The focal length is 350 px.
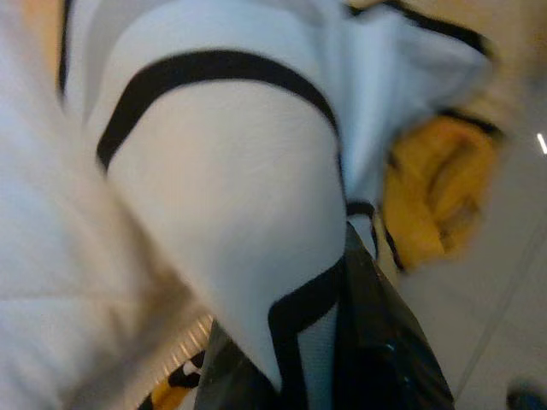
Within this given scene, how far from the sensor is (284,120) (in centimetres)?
6.1

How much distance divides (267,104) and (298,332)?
4.0 cm

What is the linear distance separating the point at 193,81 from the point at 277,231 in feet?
0.10

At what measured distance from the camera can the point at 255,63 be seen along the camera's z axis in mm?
62

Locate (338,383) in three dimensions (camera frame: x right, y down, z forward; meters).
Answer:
(0.011, 0.031, 0.061)

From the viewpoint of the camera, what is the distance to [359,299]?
62 millimetres

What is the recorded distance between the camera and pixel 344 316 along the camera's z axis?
0.203 feet

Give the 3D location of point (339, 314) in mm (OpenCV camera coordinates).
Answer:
(12, 20, 64)

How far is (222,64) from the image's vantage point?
6.1cm

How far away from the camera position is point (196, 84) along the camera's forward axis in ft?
0.20

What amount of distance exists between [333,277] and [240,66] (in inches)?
1.63

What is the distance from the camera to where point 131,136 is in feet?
0.22

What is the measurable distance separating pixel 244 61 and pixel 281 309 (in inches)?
1.72

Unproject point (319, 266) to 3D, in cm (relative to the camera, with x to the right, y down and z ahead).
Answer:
(0.8, 1.1, 6.2)

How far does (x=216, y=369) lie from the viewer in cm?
6.0

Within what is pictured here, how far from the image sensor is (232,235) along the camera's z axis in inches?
2.26

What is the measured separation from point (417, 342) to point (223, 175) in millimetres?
45
